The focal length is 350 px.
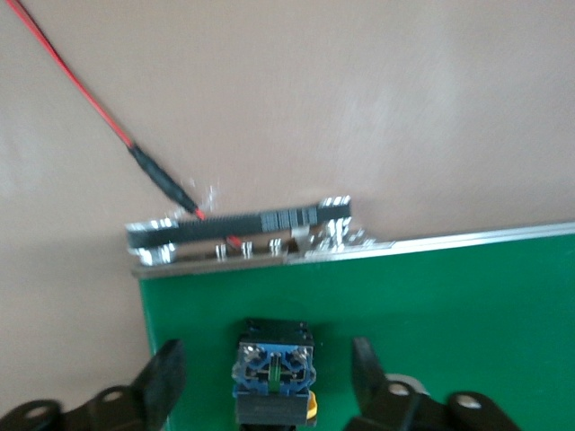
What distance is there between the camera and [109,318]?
0.806 ft

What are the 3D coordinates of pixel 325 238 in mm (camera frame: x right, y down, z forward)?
(21, 11, 204)

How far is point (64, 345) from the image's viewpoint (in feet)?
0.808

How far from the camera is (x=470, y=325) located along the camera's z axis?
0.184 meters

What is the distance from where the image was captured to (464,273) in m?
0.180

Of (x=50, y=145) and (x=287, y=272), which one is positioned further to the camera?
(x=50, y=145)

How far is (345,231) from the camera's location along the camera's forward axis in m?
0.208

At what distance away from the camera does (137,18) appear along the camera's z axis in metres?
0.223

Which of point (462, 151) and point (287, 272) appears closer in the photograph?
point (287, 272)

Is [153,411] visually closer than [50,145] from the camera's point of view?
Yes

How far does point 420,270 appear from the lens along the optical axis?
179mm

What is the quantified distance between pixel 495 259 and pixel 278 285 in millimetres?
113

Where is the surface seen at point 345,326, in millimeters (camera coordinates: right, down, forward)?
(29, 56, 181)

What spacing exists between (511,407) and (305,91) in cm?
22.4

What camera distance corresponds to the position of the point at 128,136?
0.231 meters

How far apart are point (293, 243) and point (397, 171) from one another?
9.9 centimetres

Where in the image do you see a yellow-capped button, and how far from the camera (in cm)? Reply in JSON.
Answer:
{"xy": [274, 368], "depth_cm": 16.1}

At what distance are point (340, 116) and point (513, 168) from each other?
0.426 feet
